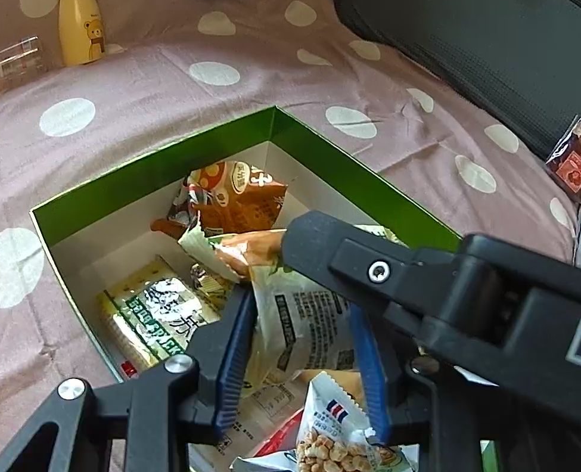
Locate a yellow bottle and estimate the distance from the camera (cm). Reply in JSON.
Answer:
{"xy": [80, 20], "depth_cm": 37.7}

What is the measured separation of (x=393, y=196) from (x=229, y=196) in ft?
0.369

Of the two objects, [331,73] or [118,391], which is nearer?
[118,391]

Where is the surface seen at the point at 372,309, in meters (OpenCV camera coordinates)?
(0.017, 0.016, 0.077)

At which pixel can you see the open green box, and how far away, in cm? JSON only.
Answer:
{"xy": [166, 148], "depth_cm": 22.5}

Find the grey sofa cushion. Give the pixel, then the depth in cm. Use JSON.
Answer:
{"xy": [488, 41], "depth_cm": 53.9}

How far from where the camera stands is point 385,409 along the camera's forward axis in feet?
0.226

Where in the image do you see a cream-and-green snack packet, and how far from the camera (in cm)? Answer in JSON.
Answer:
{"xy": [303, 327], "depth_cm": 10.6}

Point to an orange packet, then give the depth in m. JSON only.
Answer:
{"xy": [238, 196], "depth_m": 0.244}

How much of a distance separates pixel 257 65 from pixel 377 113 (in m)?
0.185

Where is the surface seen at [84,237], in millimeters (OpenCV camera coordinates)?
(-137, 4, 216)

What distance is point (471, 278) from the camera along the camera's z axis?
49 millimetres

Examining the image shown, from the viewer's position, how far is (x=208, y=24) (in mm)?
538

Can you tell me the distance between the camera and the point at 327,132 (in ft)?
1.337

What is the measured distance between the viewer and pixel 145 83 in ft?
1.283

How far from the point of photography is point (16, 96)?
334mm

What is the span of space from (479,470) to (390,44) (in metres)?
0.764

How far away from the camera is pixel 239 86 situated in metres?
0.429

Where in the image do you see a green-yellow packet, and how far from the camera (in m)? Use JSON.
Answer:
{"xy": [154, 315], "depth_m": 0.199}

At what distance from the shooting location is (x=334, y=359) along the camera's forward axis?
113mm

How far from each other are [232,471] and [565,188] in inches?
23.65

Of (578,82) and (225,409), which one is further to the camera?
(578,82)
